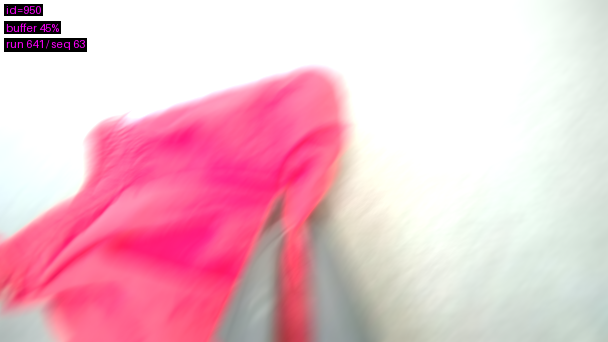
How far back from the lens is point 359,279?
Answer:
104 millimeters
